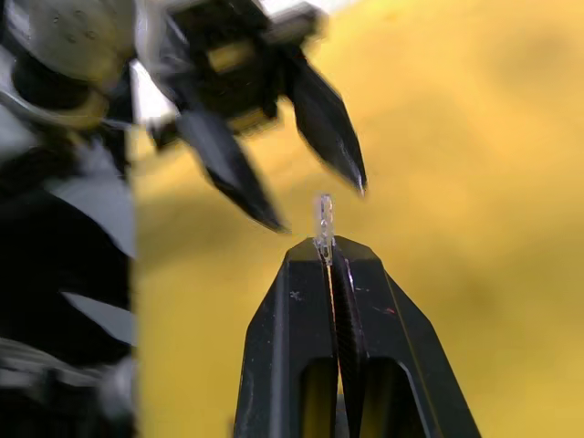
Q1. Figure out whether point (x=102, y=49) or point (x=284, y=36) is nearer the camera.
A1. It's point (x=284, y=36).

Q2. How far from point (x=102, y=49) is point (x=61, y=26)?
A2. Looks like 2.2 centimeters.

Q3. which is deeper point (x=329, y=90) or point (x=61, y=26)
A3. My answer is point (x=61, y=26).

